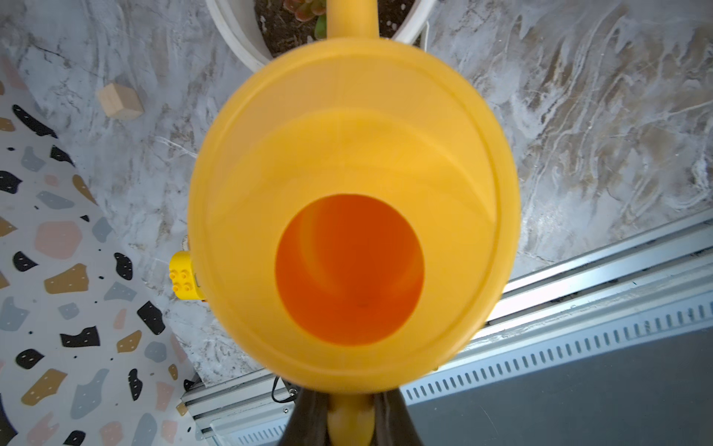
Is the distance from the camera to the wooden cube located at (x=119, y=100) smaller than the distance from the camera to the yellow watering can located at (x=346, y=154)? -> No.
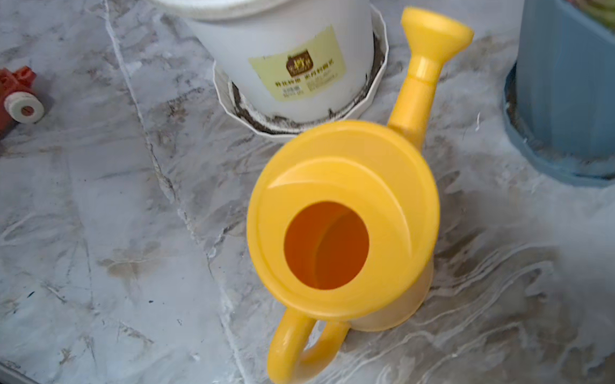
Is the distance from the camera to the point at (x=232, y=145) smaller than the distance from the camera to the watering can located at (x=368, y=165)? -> No.
